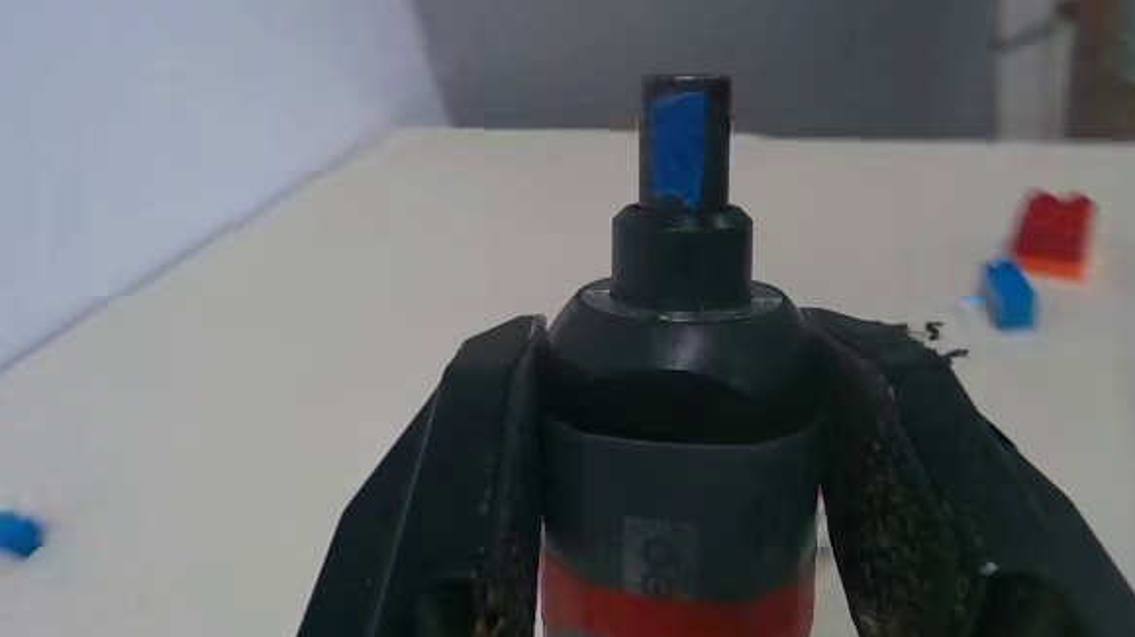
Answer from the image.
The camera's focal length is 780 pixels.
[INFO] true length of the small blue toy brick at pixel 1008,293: 3.3 centimetres
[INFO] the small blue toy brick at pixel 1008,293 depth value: 36.7 centimetres
